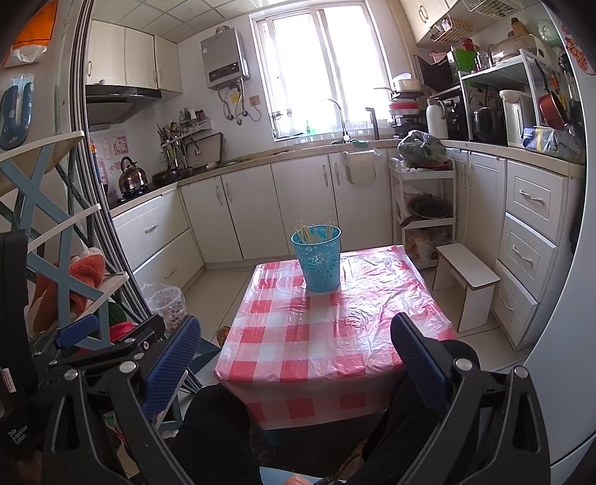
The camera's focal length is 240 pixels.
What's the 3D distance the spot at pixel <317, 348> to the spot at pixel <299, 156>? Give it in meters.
1.21
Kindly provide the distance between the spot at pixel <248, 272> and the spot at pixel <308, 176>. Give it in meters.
0.83
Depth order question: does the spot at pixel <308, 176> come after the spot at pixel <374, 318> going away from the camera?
yes
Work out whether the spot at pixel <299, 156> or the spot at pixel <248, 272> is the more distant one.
spot at pixel <248, 272>
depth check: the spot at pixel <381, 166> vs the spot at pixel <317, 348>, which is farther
spot at pixel <381, 166>
